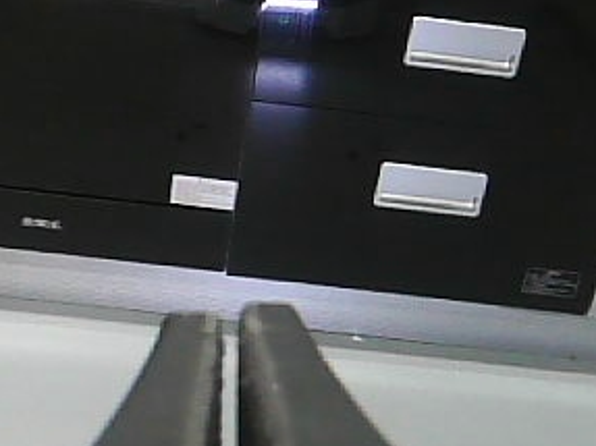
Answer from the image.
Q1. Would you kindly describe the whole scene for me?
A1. A slightly tilted view shows a dark panelled front with two light-coloured recessed handles on the right and a pale label left of centre. A light grey strip runs beneath it, with a pale surface in front. Two dark gripper fingers reach in from the bottom edge, close together.

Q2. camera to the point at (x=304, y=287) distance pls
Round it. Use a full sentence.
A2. The camera sees the point at (x=304, y=287) at a depth of 168 centimeters.

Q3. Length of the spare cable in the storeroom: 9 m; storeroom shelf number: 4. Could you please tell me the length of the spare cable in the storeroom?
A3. The spare cable in the storeroom is 9 m long.

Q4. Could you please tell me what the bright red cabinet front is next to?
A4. The cabinet front is actually black rather than bright red, and it sits above a pale grey strip.

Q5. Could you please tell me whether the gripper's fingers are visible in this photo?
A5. Yes, they are.

